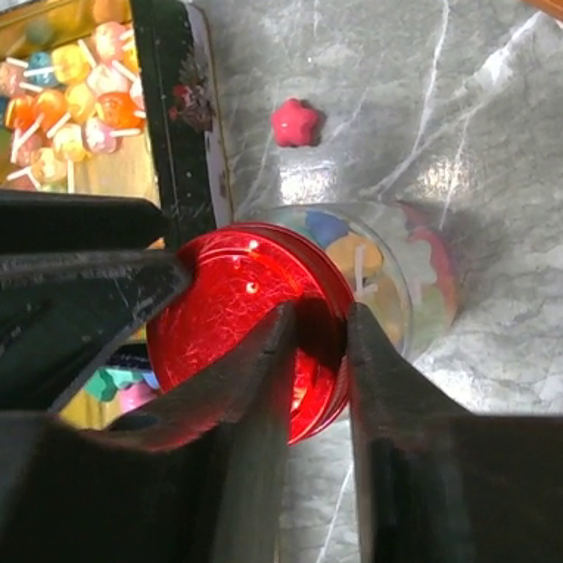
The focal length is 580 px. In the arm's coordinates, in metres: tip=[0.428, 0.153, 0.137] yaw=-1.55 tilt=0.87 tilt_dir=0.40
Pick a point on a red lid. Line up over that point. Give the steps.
Red lid: at (249, 267)
Spot straight below the gripper: (320, 317)
Error right in the image: about -0.021 m
Error up in the image: about 0.011 m
Image right, in the arm's axes = (cos(yaw), sin(yaw)) = (cos(-1.55), sin(-1.55)) = (0.021, -1.000)
Image up, in the arm's axes = (-sin(yaw), cos(yaw)) = (1.000, 0.021)
Move = error right * image right + error up * image up = -0.021 * (0.021, -1.000) + 0.011 * (1.000, 0.021) = (0.011, 0.021) m
New position = tip + move = (0.428, 0.153) + (0.011, 0.021) = (0.439, 0.174) m
Distance to move = sqrt(0.011^2 + 0.021^2) = 0.024 m
Lined up before the move (within 0.02 m)? 0.024 >= 0.02, so no
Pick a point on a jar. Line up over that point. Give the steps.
Jar: at (394, 260)
Spot straight below the gripper: (320, 317)
Error right in the image: about -0.003 m
Error up in the image: about 0.008 m
Image right, in the arm's axes = (cos(yaw), sin(yaw)) = (cos(-1.55), sin(-1.55)) = (0.021, -1.000)
Image up, in the arm's axes = (-sin(yaw), cos(yaw)) = (1.000, 0.021)
Move = error right * image right + error up * image up = -0.003 * (0.021, -1.000) + 0.008 * (1.000, 0.021) = (0.008, 0.003) m
New position = tip + move = (0.428, 0.153) + (0.008, 0.003) = (0.436, 0.156) m
Distance to move = sqrt(0.008^2 + 0.003^2) = 0.009 m
Lined up before the move (within 0.02 m)? 0.009 < 0.02, so yes
